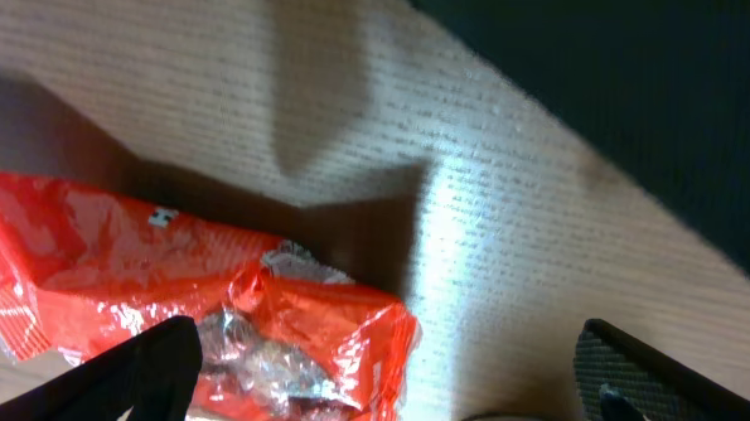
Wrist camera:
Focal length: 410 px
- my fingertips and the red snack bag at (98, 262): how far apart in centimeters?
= 7.9
